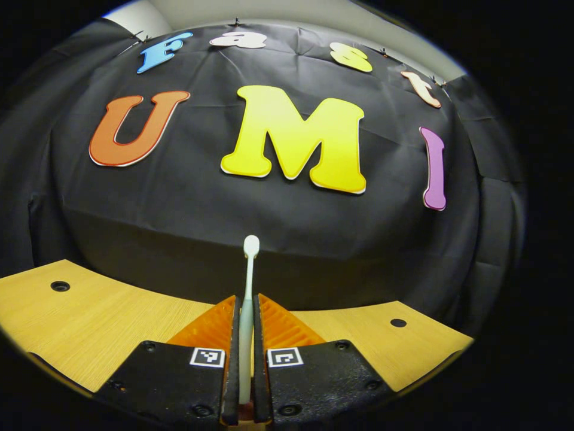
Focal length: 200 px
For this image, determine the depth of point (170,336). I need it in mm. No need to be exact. 204 mm.
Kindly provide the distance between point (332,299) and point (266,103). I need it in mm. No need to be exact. 568 mm.
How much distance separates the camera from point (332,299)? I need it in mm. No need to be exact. 418 mm.
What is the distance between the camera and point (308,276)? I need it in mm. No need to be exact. 401 mm.
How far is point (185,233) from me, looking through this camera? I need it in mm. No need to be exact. 343 mm.
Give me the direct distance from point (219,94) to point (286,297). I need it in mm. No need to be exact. 592 mm.
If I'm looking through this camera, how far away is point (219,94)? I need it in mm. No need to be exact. 387 mm.
